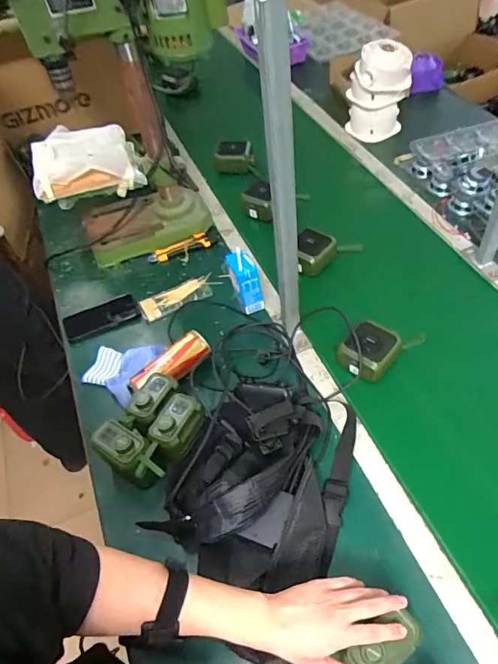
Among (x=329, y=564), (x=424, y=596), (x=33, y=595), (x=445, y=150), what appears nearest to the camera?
(x=33, y=595)

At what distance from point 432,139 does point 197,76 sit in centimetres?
90.8

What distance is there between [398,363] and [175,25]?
822mm

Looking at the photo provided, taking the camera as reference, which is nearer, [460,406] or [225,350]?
[225,350]

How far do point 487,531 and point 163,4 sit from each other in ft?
3.645

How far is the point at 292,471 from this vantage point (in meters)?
0.621

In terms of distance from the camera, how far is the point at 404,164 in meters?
1.149

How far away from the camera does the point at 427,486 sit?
898mm

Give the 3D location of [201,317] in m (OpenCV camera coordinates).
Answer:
(-0.092, -0.023, 0.922)

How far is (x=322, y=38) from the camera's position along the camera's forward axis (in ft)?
5.710

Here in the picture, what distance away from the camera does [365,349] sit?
0.777 metres

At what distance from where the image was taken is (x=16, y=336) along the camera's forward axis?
1.007 metres

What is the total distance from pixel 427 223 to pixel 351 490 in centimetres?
68.9

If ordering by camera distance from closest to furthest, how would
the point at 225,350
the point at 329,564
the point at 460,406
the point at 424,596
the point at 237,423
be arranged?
the point at 424,596
the point at 329,564
the point at 237,423
the point at 225,350
the point at 460,406

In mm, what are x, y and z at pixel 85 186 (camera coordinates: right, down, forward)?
(-317, -280, 960)

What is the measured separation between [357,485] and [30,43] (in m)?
0.918

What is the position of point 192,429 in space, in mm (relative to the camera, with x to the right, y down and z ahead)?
(-83, 154, 680)

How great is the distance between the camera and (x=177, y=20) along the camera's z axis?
2.753 feet

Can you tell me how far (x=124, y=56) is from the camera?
0.899 meters

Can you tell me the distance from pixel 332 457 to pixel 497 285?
0.512 meters

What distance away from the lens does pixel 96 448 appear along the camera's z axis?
0.664 meters

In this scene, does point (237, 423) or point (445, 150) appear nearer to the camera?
point (237, 423)

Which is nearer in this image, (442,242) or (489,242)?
(489,242)
